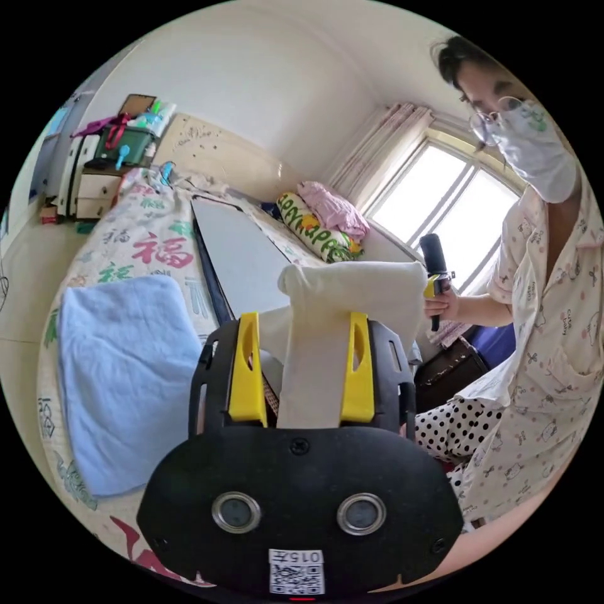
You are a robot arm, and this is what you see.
the patterned bed at (x=151, y=245) range from camera - 2.2 ft
